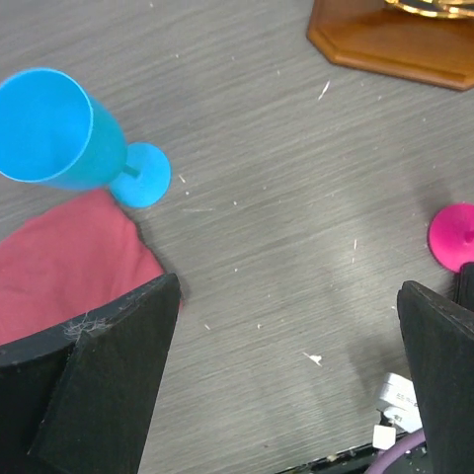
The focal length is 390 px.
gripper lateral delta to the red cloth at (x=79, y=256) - 0.226 m to the left
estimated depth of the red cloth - 0.409 m
